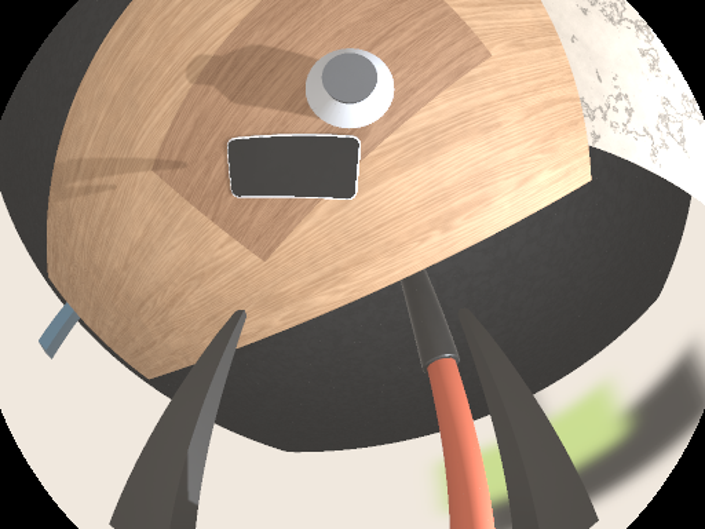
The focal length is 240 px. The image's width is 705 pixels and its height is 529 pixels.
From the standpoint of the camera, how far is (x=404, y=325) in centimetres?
147.5

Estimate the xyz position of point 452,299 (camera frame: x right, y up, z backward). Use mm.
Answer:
(611, -215, -1352)

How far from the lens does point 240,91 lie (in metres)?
0.20

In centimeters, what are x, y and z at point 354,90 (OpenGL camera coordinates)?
(0.1, 9.4, -10.4)

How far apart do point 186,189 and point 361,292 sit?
1.015ft

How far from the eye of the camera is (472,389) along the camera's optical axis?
7.181ft

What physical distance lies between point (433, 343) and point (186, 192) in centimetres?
54.4

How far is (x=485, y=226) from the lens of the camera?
1.005ft

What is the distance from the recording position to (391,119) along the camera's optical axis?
9.00 inches

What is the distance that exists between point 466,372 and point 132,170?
250.6 cm

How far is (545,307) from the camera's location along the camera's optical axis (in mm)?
1459

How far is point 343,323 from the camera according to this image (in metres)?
1.45

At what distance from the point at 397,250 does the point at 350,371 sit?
1719 millimetres

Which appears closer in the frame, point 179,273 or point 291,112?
point 291,112

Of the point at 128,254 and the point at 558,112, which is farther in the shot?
the point at 128,254

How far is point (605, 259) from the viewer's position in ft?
3.91

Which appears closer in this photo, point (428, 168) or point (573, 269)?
point (428, 168)

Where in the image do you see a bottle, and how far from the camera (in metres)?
[350, 87], 0.103 metres

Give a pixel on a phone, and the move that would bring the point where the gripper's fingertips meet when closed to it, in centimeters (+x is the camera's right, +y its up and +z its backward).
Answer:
(295, 166), offset (-6.6, 13.7, -14.1)
